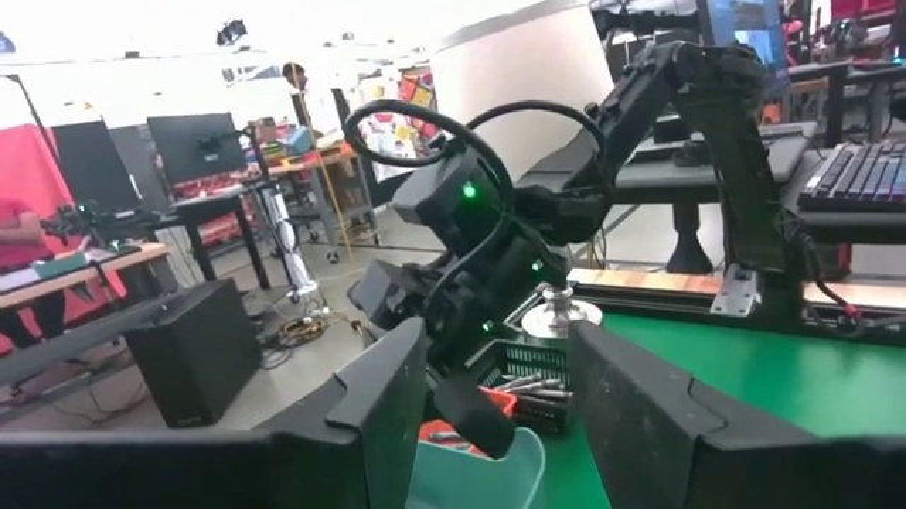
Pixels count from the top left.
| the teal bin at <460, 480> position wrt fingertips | 0.8 cm left / 29.3 cm down / 24.2 cm forward |
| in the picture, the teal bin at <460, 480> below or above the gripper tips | below |
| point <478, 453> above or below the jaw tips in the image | below |
